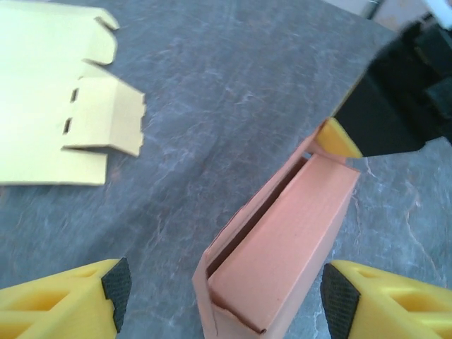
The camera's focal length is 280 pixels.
Is the paper box seen at (x=255, y=275) right of the gripper or left of it? Right.
Along the approach direction, how far is the paper box seen at (x=255, y=275) past the fingertips? In inches, please. Roughly is fine. Approx. 2 in.
image from the wrist: is it up or down to get on the paper box seen at (x=255, y=275) Down.
